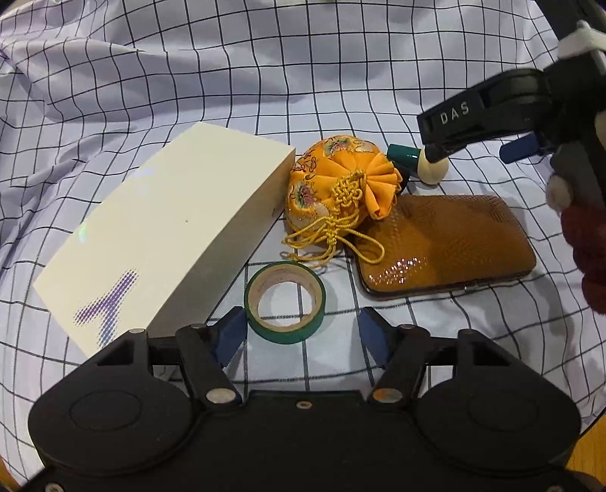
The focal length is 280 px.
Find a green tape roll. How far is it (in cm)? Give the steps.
Pixel: (278, 272)
Edges: (284, 261), (284, 344)
Size in the image = 344 - 261 = 83 px
Actual size: about 5.1 cm
Depth = focal length * actual size / size in the image = 280 * 5.1 / 83 = 17.2 cm
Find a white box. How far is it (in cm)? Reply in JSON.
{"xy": [156, 255], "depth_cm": 12.9}
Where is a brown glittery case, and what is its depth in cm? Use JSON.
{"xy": [442, 243], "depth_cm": 17.7}
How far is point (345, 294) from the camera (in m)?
0.17
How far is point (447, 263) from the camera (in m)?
0.17
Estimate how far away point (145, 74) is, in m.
0.24
